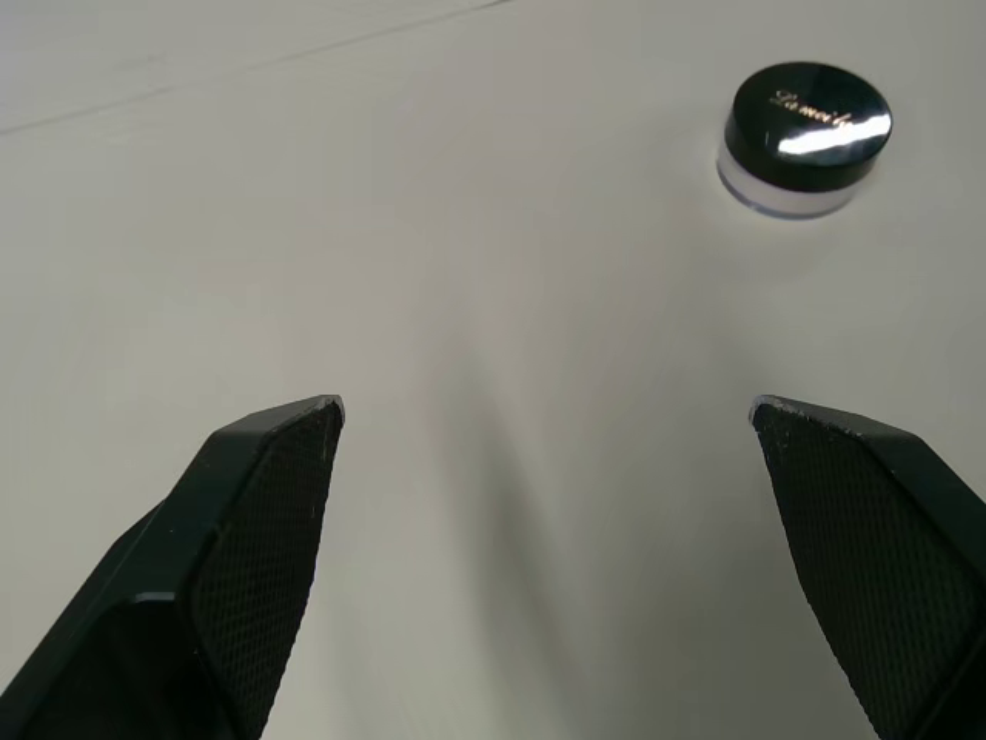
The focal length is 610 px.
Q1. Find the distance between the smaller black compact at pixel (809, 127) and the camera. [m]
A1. approximately 0.214 metres

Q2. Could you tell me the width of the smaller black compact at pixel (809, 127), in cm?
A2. approximately 5.2 centimetres

